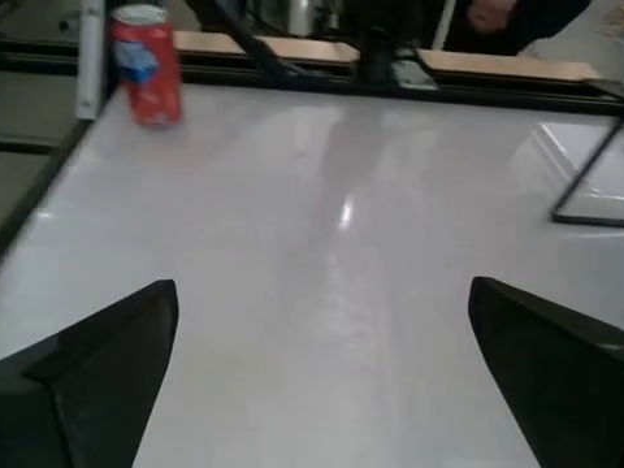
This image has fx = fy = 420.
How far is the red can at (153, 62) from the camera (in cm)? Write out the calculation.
Physical size ≈ 6.0 cm
Endpoints: (120, 69), (175, 59)
Size in pixels = sqrt((175 - 120)^2 + (69 - 59)^2) = 56 px
Depth = focal length * physical size / size in pixels = 420 * 6.0 / 56 = 45.0 cm
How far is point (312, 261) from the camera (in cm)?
37.8
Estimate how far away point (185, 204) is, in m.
0.42
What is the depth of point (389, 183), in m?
0.46
